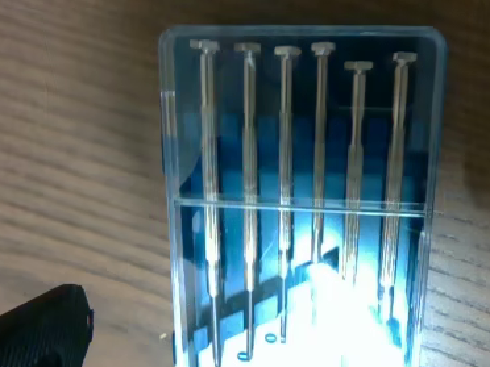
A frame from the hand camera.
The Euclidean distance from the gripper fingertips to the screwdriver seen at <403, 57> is 3 in.
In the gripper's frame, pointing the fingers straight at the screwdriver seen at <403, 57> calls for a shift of 1 in to the right and 2 in up.
